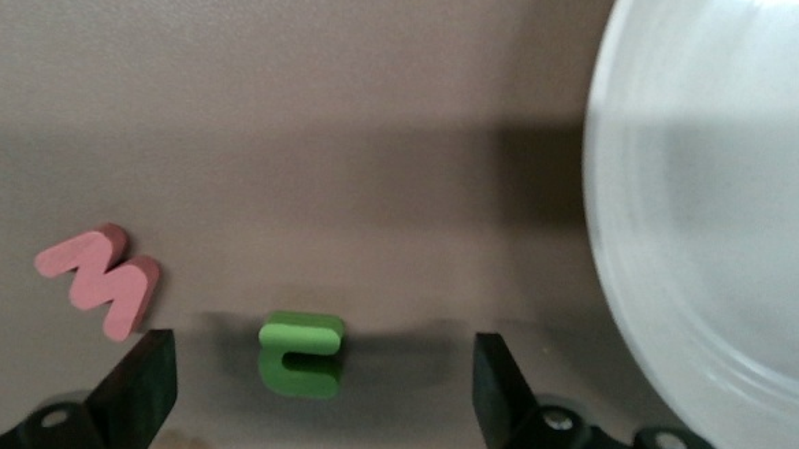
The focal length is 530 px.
Operator: how far away is the beige plate @ (703, 167) from the camera in this shot
Robot: 13.9 cm.
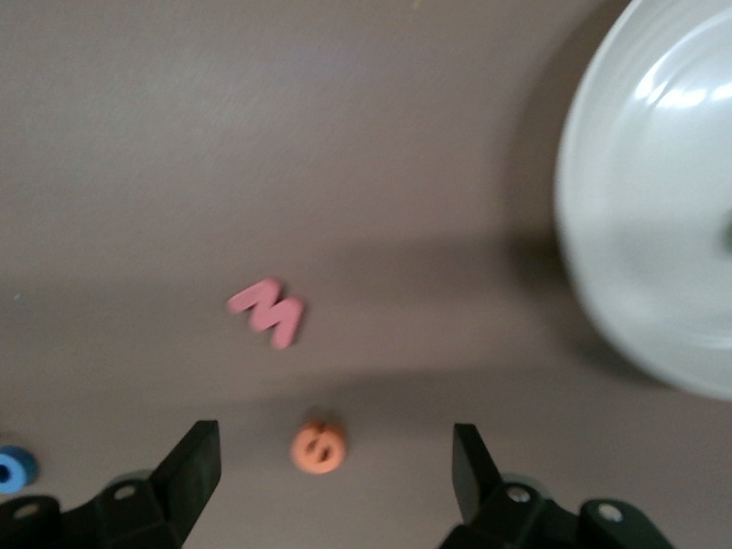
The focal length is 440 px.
Operator: how far away is the beige plate @ (653, 228) from the camera in this shot
Robot: 20.0 cm.
